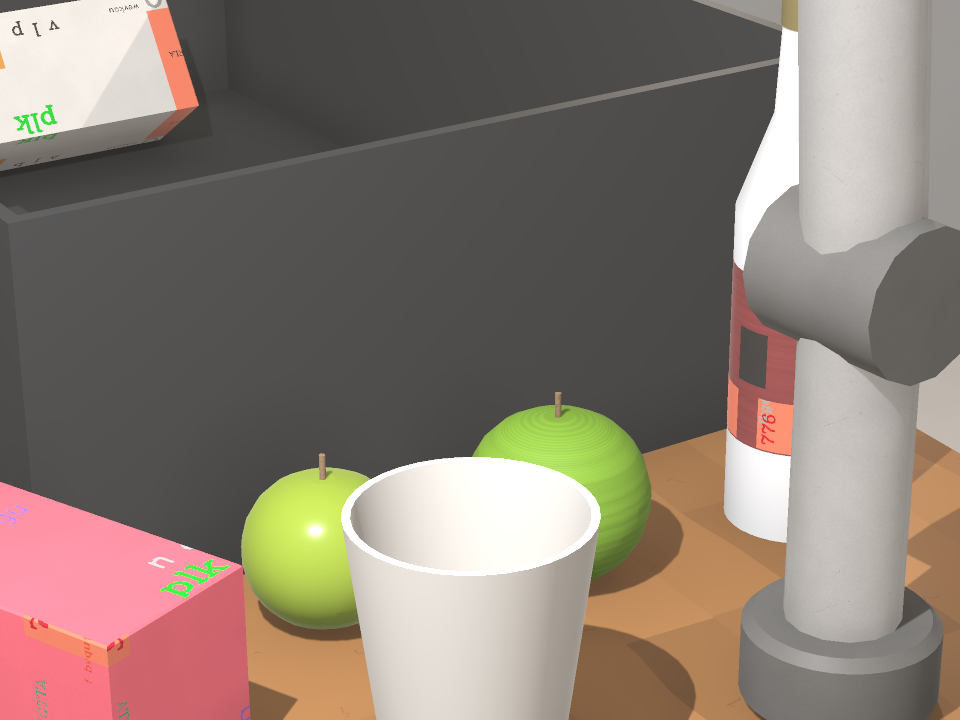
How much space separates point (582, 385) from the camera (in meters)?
1.046

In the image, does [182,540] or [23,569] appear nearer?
[23,569]

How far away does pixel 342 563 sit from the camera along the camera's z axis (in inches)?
35.59

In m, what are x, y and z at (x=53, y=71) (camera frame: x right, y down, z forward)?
(-0.247, -0.167, 1.392)

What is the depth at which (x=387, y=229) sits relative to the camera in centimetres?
96.1

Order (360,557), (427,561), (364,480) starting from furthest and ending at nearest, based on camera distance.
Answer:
(364,480)
(427,561)
(360,557)

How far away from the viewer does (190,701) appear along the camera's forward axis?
814mm

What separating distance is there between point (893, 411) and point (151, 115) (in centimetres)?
70.0

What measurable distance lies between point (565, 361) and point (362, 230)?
12.8cm

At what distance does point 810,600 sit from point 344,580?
0.176 m

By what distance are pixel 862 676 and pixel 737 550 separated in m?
0.156

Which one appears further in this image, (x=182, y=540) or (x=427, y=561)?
(x=182, y=540)

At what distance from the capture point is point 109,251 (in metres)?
0.894

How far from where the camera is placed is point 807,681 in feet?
2.787

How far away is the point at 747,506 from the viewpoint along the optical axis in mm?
1005

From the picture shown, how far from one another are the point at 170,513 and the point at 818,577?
0.858 feet

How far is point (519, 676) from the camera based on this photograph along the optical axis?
2.589ft

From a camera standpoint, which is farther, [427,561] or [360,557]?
[427,561]

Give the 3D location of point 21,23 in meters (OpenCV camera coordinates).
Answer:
(-0.265, -0.194, 1.389)

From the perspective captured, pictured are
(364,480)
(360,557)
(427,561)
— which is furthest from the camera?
(364,480)

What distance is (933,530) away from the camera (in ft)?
3.315

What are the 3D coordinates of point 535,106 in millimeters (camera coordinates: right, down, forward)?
(30, -135, 1280)

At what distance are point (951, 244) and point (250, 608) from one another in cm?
32.2
